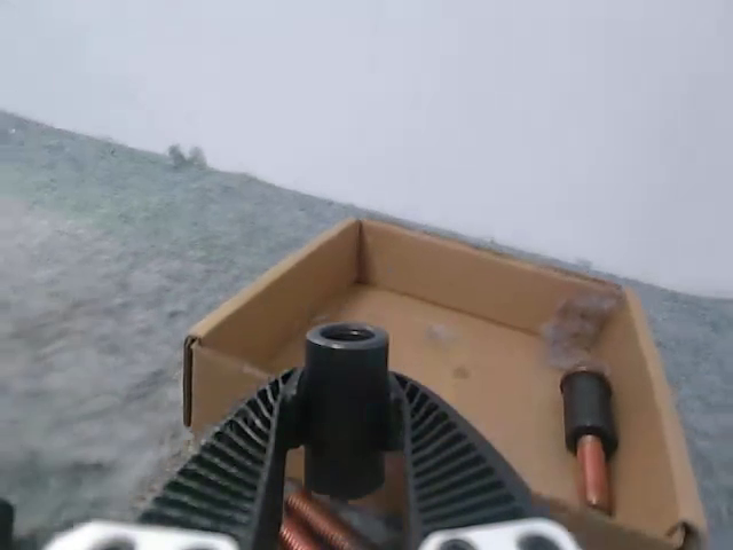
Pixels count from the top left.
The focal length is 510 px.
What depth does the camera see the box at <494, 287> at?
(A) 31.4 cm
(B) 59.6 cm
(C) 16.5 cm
A

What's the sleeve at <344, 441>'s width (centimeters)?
2.0 cm

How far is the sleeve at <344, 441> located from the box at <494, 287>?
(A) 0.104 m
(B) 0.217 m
B

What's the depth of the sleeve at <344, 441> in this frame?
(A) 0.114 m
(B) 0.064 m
A

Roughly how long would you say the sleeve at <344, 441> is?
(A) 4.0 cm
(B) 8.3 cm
A

